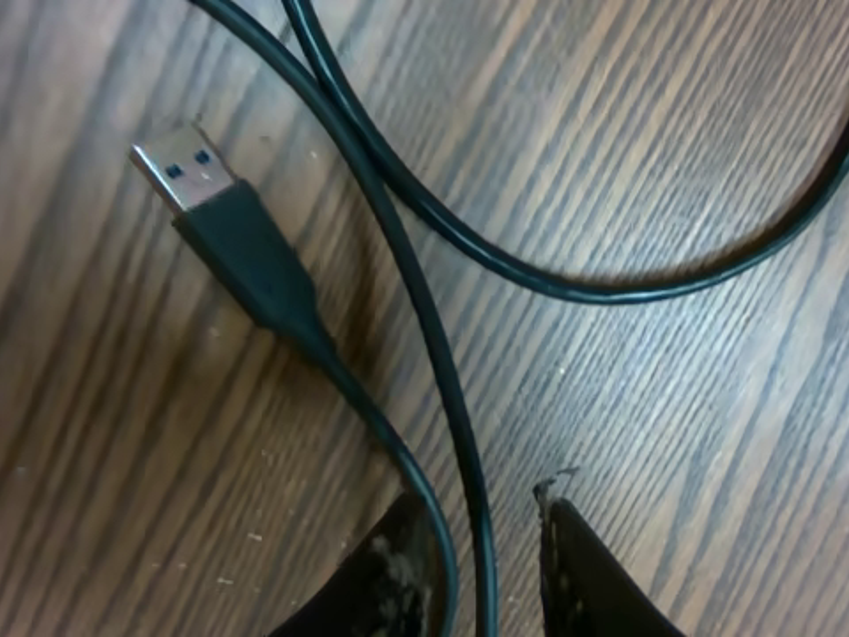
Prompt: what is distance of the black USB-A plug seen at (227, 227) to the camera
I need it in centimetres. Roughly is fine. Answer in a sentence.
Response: The black USB-A plug seen at (227, 227) has a depth from the camera of 11 centimetres.

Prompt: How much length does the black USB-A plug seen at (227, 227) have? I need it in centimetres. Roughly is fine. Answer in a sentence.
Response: The length of the black USB-A plug seen at (227, 227) is about 5 centimetres.

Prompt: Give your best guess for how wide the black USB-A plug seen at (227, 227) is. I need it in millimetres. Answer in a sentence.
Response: In reality, the black USB-A plug seen at (227, 227) is 15 millimetres wide.

